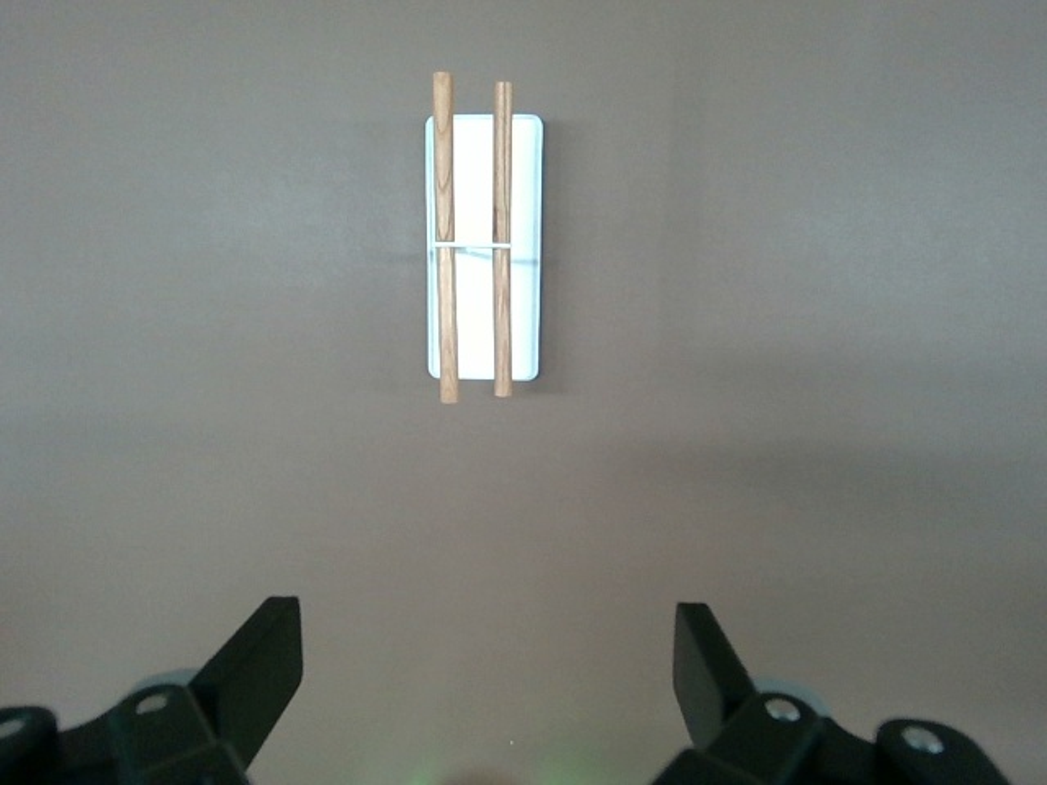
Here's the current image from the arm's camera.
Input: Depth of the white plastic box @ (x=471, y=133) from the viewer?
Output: 575 mm
